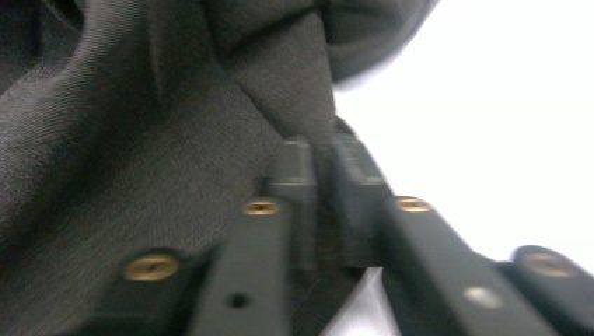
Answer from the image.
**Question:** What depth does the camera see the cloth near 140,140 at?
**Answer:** Depth: 14.4cm.

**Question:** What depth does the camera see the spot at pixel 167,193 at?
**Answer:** Depth: 13.0cm.

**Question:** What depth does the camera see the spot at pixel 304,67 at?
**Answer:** Depth: 14.5cm.

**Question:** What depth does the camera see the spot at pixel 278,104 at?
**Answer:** Depth: 14.2cm.

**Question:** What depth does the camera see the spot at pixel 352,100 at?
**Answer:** Depth: 13.3cm.

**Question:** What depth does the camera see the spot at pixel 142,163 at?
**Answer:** Depth: 14.0cm.

